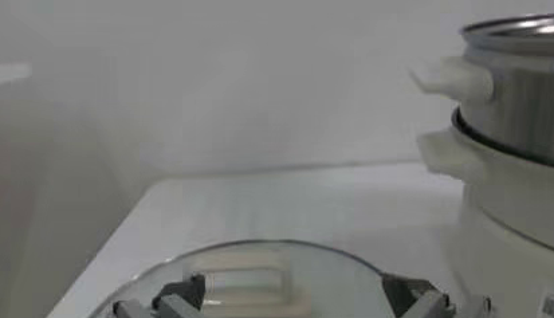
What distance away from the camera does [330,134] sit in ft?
2.29

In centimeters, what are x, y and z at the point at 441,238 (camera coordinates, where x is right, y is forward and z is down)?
(18.0, 47.9, 8.7)

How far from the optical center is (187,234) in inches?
21.13

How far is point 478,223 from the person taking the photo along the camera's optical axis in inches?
13.18

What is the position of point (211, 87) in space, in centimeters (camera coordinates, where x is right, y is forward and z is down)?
(-10.1, 68.1, -10.8)

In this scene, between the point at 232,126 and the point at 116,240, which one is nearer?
the point at 116,240

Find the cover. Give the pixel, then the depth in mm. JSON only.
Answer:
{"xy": [243, 281], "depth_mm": 335}

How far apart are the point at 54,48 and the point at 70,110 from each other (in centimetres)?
9.6

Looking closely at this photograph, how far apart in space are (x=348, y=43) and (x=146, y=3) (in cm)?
29.8

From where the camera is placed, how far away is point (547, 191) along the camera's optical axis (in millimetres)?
268

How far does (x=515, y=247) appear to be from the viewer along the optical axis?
0.30 metres

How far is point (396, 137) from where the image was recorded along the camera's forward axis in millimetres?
695

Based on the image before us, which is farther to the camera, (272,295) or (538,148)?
(272,295)

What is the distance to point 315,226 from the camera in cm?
53.0

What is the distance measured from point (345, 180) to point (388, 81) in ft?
0.53

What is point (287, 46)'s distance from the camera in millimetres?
657

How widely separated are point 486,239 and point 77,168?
64.0 centimetres

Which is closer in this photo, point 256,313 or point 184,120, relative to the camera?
point 256,313
